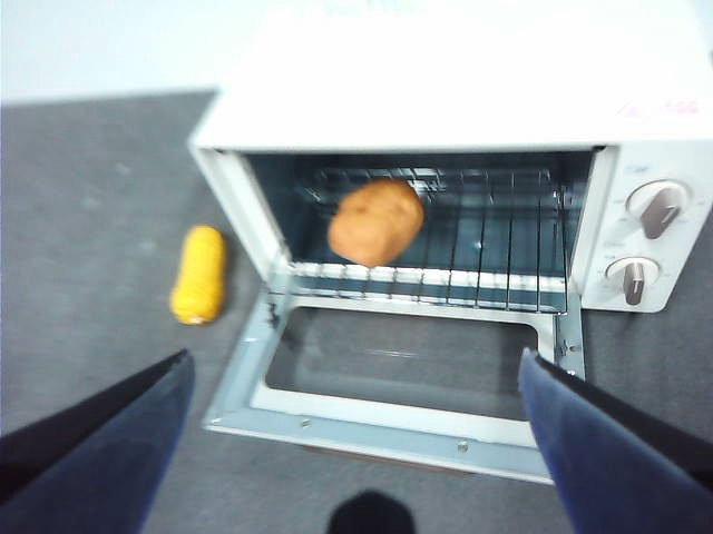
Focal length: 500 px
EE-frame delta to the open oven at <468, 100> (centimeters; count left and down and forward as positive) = (-7, -5, +25)
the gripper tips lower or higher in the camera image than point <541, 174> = lower
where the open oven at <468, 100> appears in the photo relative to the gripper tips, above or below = above
